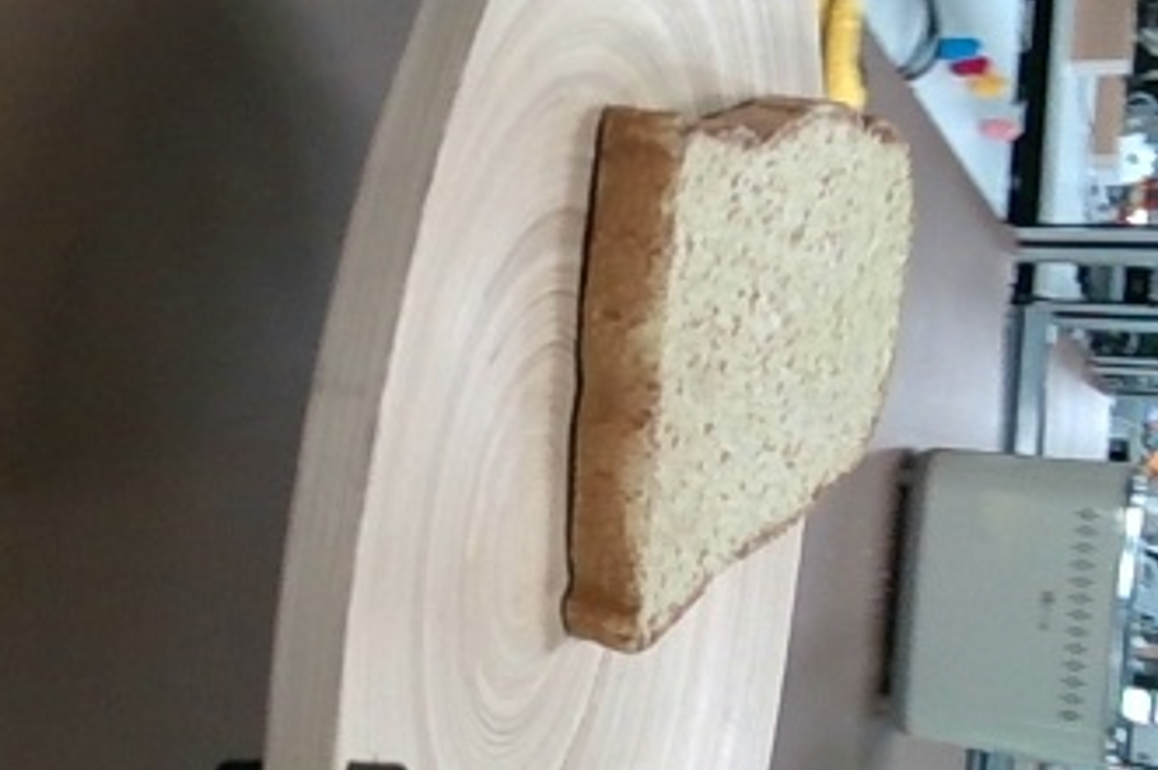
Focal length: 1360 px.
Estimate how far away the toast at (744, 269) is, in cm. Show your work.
True size ~ 10.6 cm
Opposite edges: (723, 571), (756, 100)
Apparent size = sqrt((756 - 723)**2 + (571 - 100)**2) = 472 px
Depth = focal length * true size / apparent size = 1360 * 10.6 / 472 = 30.5 cm
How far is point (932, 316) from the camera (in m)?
1.241
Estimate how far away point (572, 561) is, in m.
0.284
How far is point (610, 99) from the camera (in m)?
0.265
